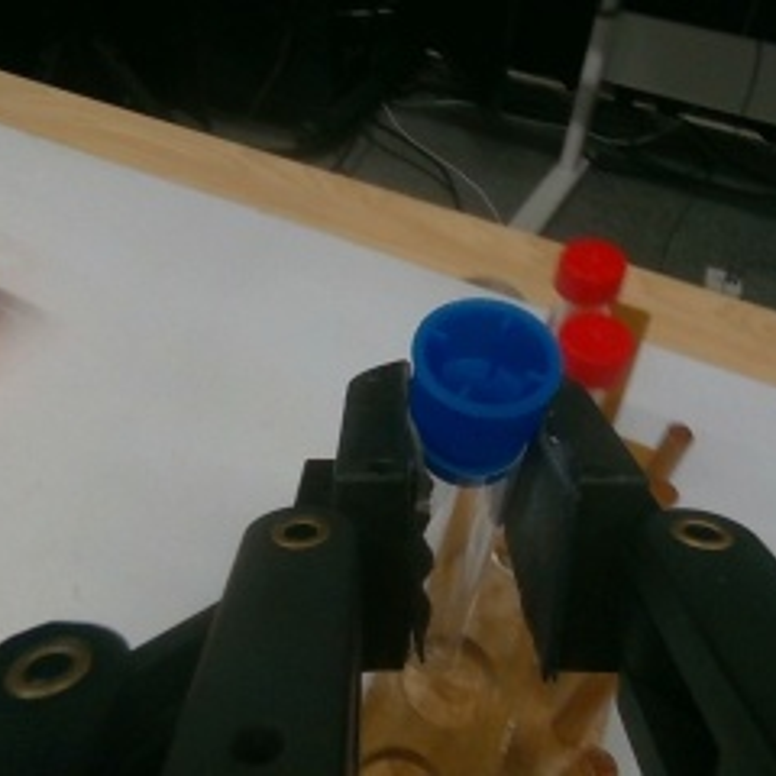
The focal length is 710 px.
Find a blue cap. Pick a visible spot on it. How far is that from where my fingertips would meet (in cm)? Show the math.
Where the fingertips would meet: at (445, 428), depth: about 11.2 cm
Blue cap: at (483, 347), depth: about 9.0 cm
Forward = object depth - fingertip depth = 9.0 - 11.2 = -2.2 cm
Right of the fingertips: about 0.3 cm
Down from the fingertips: about -1.2 cm
Total distance = sqrt(forward^2 + right^2 + down^2) = sqrt((-2.2)^2 + 0.3^2 + (-1.2)^2) = 2.5 cm
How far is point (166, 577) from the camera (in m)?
0.274
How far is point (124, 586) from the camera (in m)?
0.270
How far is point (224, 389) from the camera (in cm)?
34.4
